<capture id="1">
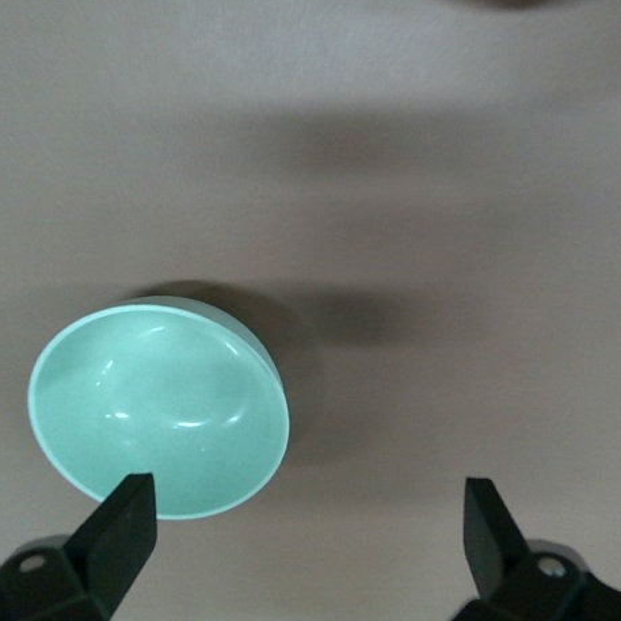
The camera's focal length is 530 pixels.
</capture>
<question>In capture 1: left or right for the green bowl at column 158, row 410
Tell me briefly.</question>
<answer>Hmm, left.</answer>
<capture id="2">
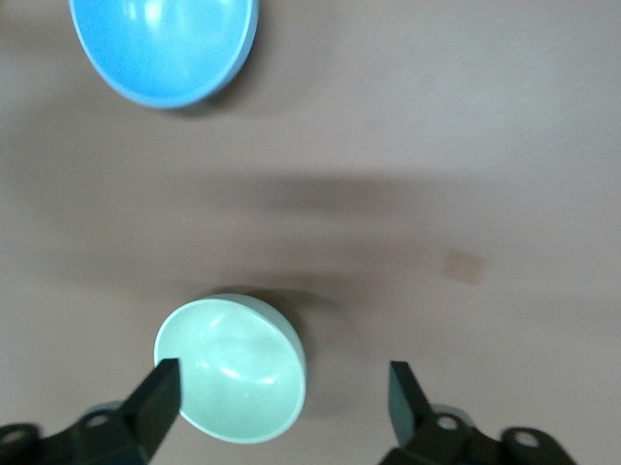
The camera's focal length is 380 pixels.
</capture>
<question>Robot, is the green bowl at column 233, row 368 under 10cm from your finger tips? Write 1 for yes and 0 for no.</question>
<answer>0</answer>
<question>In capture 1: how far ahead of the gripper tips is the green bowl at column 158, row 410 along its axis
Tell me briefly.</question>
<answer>That'd be 15.8cm.</answer>
